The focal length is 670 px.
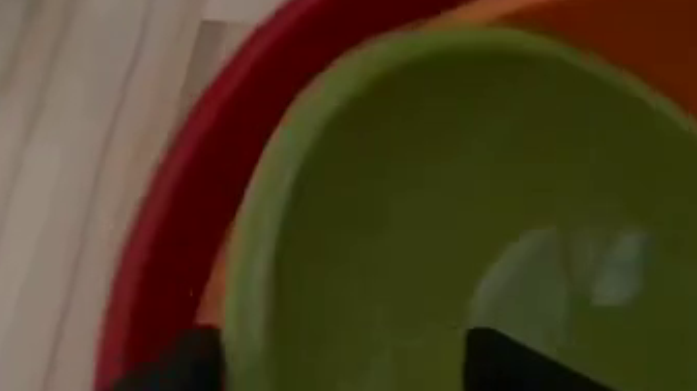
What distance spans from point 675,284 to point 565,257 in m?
0.030

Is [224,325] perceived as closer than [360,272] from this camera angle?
Yes

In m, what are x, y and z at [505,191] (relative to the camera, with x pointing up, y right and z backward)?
(0.001, 0.036, -0.158)

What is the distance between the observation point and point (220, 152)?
157 mm

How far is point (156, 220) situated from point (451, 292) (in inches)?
2.69

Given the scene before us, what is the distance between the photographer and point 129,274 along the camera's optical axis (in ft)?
0.456

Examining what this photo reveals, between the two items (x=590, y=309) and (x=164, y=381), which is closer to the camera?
(x=164, y=381)

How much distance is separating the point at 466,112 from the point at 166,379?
88mm

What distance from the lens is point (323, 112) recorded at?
0.116 m

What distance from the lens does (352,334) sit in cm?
13.6

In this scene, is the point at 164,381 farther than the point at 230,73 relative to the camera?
No

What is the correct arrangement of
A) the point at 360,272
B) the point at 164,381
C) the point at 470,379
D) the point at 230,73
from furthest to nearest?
the point at 230,73, the point at 360,272, the point at 470,379, the point at 164,381

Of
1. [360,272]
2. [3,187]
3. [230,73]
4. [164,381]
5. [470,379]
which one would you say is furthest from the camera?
[3,187]

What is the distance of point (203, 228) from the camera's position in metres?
0.155

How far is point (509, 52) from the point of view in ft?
0.464

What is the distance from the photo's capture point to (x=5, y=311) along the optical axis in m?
0.253

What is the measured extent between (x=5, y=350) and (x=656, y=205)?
230 mm

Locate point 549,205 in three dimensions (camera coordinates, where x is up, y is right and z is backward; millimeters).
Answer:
(-3, 47, -163)

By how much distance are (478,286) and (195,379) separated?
3.55 inches

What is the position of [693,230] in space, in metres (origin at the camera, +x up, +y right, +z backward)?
(-0.009, 0.085, -0.172)

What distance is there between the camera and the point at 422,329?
0.485ft

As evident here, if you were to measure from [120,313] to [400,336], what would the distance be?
59 mm

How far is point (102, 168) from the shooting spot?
0.274 meters
